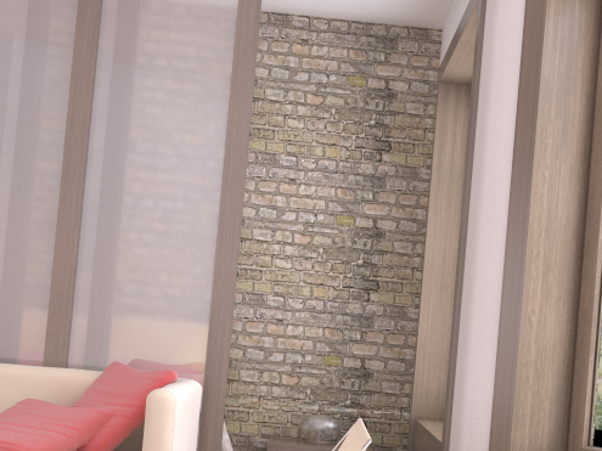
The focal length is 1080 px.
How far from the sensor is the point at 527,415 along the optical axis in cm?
453

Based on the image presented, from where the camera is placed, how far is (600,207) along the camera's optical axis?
4726 millimetres

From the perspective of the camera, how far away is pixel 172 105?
16.1ft

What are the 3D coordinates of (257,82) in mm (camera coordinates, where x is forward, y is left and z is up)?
(7792, 302, 1011)

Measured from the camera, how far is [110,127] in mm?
4898

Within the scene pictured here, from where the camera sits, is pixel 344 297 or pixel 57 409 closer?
pixel 57 409

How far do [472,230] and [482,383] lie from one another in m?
0.80

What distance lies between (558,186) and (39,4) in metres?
2.45

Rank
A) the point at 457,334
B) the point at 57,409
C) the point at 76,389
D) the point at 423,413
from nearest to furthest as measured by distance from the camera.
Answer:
the point at 57,409 < the point at 76,389 < the point at 457,334 < the point at 423,413

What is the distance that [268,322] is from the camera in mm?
7618

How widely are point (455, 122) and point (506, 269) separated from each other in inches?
111

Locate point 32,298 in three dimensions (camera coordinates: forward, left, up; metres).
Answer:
(4.88, 1.18, -0.33)

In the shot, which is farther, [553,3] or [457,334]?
[457,334]

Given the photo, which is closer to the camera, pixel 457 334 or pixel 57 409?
pixel 57 409

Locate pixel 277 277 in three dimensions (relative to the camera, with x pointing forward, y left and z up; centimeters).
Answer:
(765, 16, -37)

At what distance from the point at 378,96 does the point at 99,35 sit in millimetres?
3173

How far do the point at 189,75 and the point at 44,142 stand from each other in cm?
71

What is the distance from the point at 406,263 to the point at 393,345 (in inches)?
23.5

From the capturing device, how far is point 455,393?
5.15m

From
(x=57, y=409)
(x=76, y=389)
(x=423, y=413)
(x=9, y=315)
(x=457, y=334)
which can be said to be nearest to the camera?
(x=57, y=409)

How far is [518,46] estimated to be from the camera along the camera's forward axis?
478 centimetres

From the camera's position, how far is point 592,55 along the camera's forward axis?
485 cm

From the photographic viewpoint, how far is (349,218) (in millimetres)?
7683
